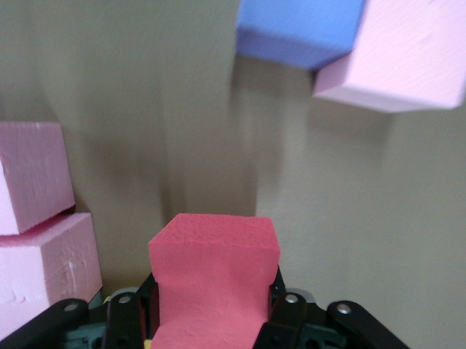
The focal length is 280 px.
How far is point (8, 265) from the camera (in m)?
0.16
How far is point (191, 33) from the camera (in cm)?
19.2
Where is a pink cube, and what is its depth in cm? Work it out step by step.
Location: (36, 190)
Edge pixels: (37, 123), (37, 224)
Span in pixels = 224 - 123 = 101 px
True span: about 6.5 cm
Depth = focal length * true span / span in pixels = 280 * 6.5 / 101 = 18.0 cm
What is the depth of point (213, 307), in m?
0.13
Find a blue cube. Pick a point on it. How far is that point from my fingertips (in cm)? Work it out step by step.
Where the fingertips would meet: pixel (217, 284), depth: about 16.4 cm
Blue cube: pixel (306, 34), depth: about 13.8 cm
Ahead = object depth - fingertip depth = 13.8 - 16.4 = -2.6 cm
Right of the fingertips: about 4.5 cm
Down from the fingertips: about -13.3 cm
Distance = sqrt(ahead^2 + right^2 + down^2) = sqrt((-2.6)^2 + 4.5^2 + (-13.3)^2) = 14.3 cm
